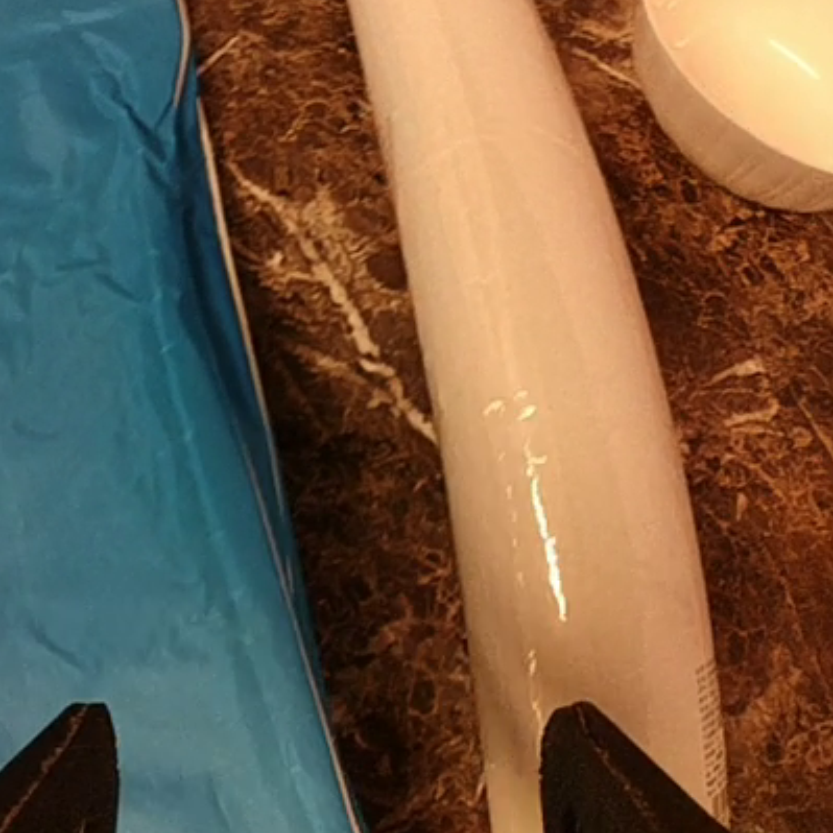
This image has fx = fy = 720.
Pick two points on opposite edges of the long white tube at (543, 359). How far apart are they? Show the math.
Actual span ≈ 6.2 cm
Opposite edges: (426, 381), (652, 340)
Span in pixels = √((652 − 426)² + (381 − 340)²) = 230 px
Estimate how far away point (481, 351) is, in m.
0.18
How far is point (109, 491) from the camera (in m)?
0.20
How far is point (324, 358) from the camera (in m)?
0.23
